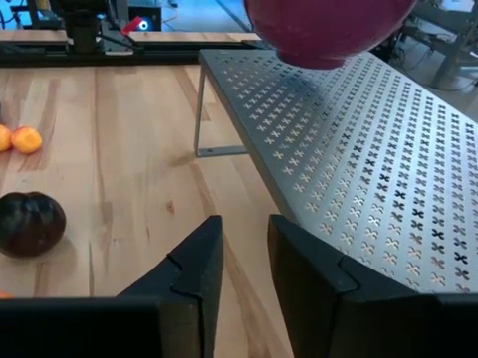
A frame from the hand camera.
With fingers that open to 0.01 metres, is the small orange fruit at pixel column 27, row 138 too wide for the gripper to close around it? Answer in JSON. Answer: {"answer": true}
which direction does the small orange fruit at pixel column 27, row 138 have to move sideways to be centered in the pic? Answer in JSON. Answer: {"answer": "right"}
